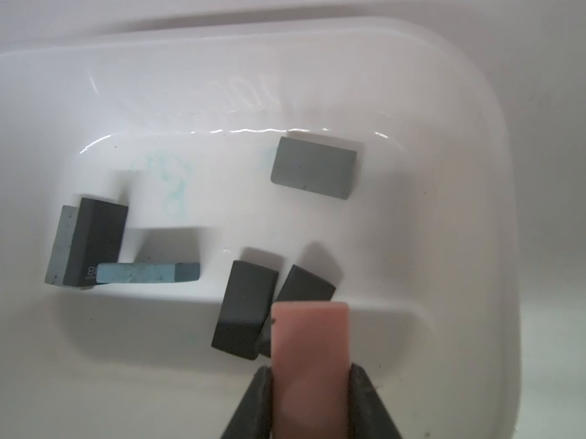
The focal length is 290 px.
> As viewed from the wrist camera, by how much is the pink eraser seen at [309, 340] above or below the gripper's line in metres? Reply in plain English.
For the arm to point straight at the pink eraser seen at [309, 340], its up/down shift in the gripper's own frame is 0.017 m up.
